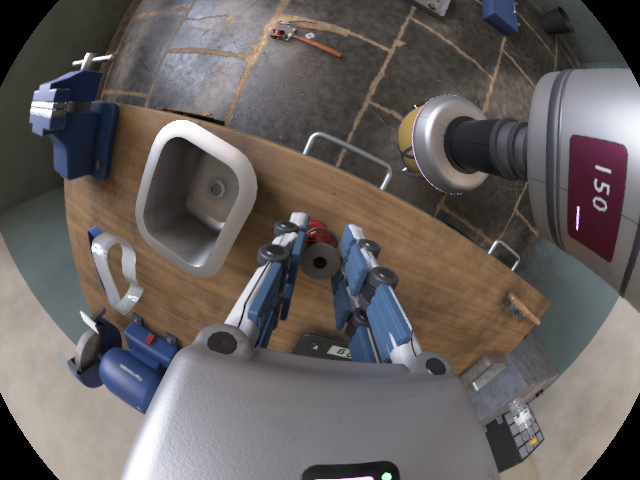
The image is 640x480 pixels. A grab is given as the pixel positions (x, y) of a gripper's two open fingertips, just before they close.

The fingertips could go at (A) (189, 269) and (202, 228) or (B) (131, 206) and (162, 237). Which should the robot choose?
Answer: A

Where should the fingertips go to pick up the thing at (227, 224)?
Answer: [[221, 214], [260, 226]]

